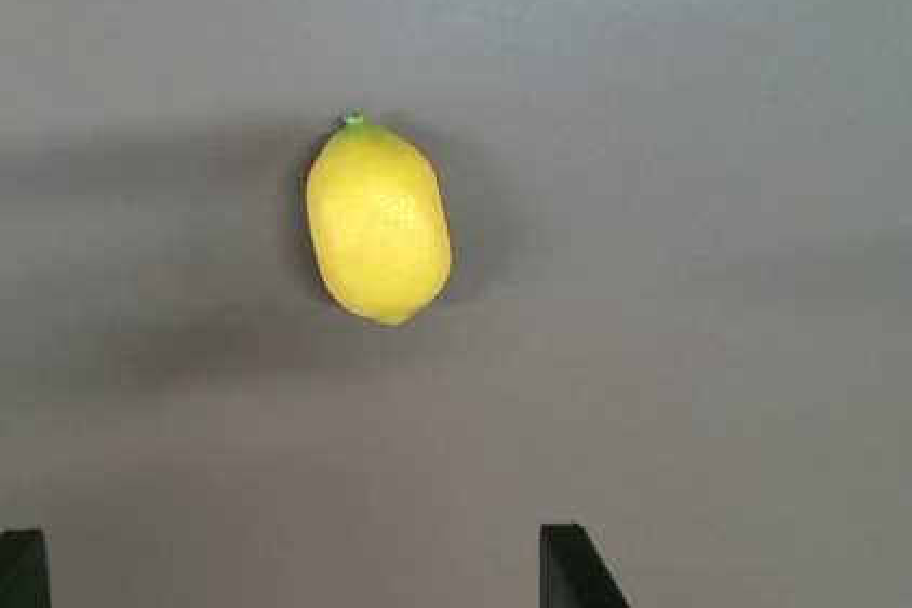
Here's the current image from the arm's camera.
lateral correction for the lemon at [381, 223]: right
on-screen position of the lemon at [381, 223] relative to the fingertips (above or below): above
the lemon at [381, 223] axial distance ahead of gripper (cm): 19.3
